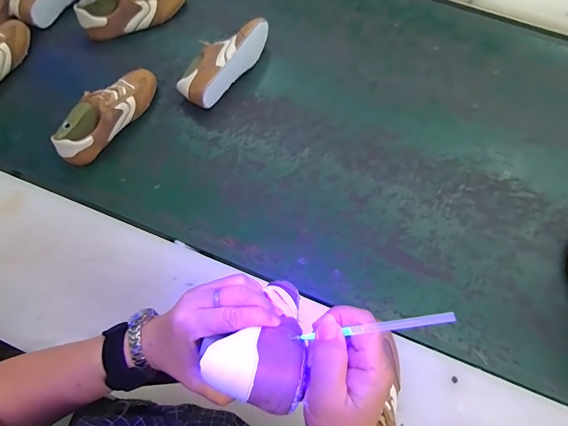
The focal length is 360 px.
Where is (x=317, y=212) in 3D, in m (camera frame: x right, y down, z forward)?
(0.066, -0.002, 0.705)

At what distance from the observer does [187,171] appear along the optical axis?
0.728 m

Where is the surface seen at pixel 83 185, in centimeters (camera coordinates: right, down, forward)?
(-39.7, -5.5, 70.6)

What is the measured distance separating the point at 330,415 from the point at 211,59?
2.333 ft

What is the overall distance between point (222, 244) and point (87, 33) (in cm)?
61.6

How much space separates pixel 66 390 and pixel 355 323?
0.267m

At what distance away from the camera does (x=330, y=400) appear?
24.5 centimetres

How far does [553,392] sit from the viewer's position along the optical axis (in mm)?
560

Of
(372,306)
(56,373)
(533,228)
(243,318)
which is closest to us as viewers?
(243,318)

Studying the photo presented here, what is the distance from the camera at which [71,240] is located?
0.607m

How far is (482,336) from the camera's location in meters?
0.627

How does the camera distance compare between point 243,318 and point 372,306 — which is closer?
point 243,318

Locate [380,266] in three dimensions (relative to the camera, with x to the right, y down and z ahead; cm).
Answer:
(18.2, 10.2, 67.2)

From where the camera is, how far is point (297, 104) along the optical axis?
803 millimetres

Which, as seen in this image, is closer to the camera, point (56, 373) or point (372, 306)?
point (56, 373)

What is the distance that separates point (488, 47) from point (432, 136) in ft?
0.997

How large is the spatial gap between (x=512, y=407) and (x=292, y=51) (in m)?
0.818

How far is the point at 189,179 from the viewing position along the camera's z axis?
72.3 cm

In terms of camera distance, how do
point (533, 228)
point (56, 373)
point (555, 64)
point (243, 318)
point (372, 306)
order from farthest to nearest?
point (555, 64) > point (533, 228) > point (372, 306) > point (56, 373) > point (243, 318)

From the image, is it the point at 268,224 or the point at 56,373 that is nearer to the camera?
the point at 56,373

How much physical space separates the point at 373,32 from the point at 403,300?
0.663 metres

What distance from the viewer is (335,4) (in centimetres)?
92.4

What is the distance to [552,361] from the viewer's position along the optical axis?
0.626 metres
